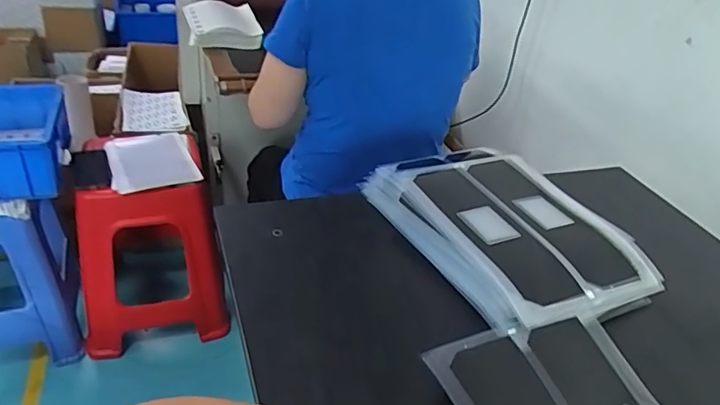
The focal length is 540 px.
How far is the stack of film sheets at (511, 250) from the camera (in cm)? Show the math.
Edge pixels: (360, 186), (663, 290)
Actual span ≈ 42.2 cm
Span in the image = √((663 - 360)² + (290 - 186)²) = 320 px
Depth = focal length · actual span / span in the image = 540 · 42.2 / 320 = 71.2 cm
